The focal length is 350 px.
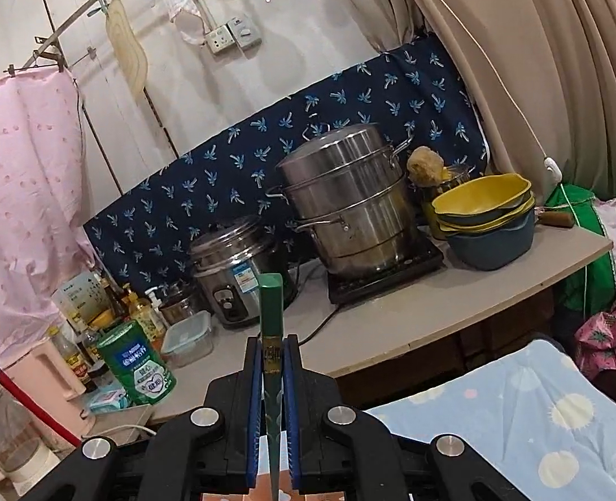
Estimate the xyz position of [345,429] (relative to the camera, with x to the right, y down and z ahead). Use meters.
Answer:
(0.009, 0.040, 0.071)

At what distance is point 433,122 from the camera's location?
0.96 m

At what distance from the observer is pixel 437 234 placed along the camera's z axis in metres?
0.90

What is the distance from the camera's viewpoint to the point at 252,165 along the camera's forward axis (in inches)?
42.56

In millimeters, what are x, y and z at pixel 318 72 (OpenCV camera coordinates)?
(49, -619, 1106)

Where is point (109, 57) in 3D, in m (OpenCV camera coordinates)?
(-0.763, -0.779, 1.069)

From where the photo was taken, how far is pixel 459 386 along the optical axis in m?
0.46

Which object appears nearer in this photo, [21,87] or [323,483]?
[323,483]

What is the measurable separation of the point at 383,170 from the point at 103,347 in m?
0.74

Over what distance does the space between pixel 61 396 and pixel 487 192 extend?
3.608ft

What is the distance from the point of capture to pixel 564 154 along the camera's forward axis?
2.910ft

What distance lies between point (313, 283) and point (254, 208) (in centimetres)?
31.6

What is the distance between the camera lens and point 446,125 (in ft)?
3.09

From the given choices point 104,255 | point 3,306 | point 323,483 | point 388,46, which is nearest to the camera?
point 323,483

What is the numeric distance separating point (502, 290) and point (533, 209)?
0.20 meters

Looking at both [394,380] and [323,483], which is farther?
[394,380]

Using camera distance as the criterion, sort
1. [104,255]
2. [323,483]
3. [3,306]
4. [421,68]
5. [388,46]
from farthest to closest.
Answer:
1. [104,255]
2. [388,46]
3. [421,68]
4. [3,306]
5. [323,483]

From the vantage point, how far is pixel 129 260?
121.9 centimetres

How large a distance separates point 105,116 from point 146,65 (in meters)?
0.44

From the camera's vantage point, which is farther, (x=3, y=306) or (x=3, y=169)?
(x=3, y=169)

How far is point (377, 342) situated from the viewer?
24.68 inches

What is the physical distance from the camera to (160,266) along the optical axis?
123.2cm

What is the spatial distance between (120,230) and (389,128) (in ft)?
3.32
